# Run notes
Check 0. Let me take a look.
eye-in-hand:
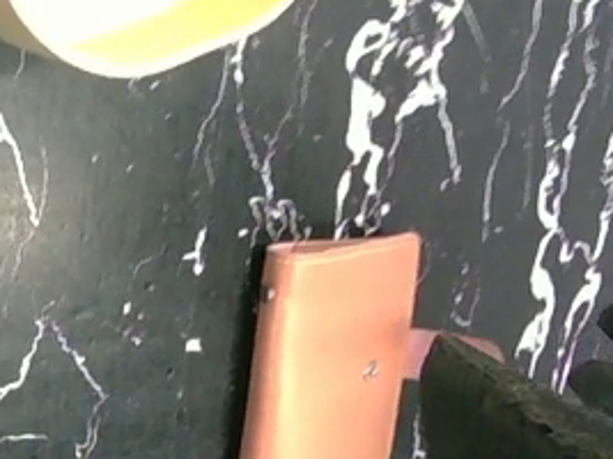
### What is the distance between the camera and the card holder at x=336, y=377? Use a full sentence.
The range from the camera to the card holder at x=336, y=377 is 34.1 cm.

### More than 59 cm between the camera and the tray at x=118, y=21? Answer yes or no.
No.

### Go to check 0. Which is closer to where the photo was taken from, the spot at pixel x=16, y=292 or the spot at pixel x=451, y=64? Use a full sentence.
Of the spot at pixel x=16, y=292 and the spot at pixel x=451, y=64, the one in front from the camera's view is the spot at pixel x=16, y=292.

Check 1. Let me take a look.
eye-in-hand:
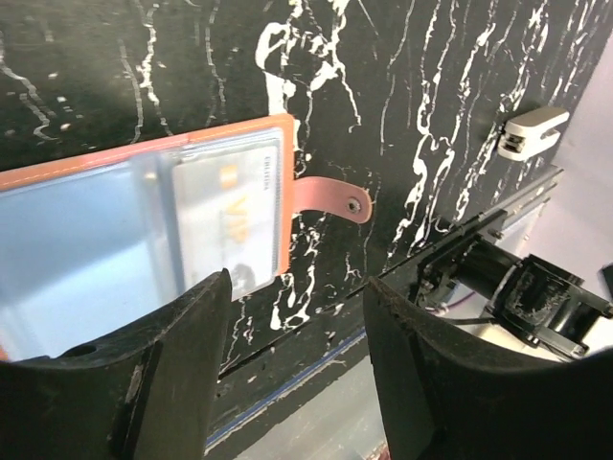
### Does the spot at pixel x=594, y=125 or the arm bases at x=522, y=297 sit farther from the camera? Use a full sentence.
Of the two, the spot at pixel x=594, y=125 and the arm bases at x=522, y=297, the farther is the spot at pixel x=594, y=125.

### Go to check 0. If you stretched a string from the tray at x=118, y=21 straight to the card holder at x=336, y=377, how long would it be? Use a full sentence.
A straight line from the tray at x=118, y=21 to the card holder at x=336, y=377 would be 16.1 cm long.

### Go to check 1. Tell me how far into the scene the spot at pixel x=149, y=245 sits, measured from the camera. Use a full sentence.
The spot at pixel x=149, y=245 lies at roughly 16.6 cm from the camera.

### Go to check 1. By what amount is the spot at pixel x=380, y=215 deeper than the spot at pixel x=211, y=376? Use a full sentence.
The range offset of the spot at pixel x=380, y=215 beyond the spot at pixel x=211, y=376 is 18.4 cm.

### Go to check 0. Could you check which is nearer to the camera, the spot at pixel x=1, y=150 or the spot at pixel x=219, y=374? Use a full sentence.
Comparing the spot at pixel x=1, y=150 and the spot at pixel x=219, y=374, the smaller distance from the camera belongs to the spot at pixel x=1, y=150.

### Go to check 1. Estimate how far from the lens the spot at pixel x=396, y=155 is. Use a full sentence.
The spot at pixel x=396, y=155 sits 27.8 cm from the camera.

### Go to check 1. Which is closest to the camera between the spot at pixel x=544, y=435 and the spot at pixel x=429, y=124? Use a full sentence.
Between the spot at pixel x=429, y=124 and the spot at pixel x=544, y=435, the nearer to the camera turns out to be the spot at pixel x=544, y=435.

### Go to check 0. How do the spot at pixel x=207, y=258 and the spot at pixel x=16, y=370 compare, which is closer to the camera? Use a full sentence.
When the spot at pixel x=207, y=258 and the spot at pixel x=16, y=370 are compared by distance to the camera, the closer is the spot at pixel x=16, y=370.

